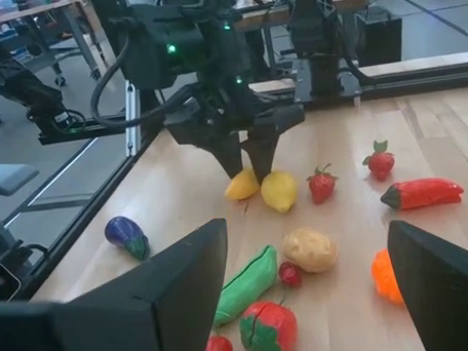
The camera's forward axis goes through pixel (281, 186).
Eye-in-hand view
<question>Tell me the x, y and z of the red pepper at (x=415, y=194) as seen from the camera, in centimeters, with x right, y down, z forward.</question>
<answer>(14.7, 1.3, 36.1)</answer>
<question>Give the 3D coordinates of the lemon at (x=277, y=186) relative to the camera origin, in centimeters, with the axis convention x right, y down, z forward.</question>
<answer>(-0.3, 0.5, 40.9)</answer>
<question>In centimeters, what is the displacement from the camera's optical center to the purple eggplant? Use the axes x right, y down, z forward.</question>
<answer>(-18.2, 6.2, 38.6)</answer>
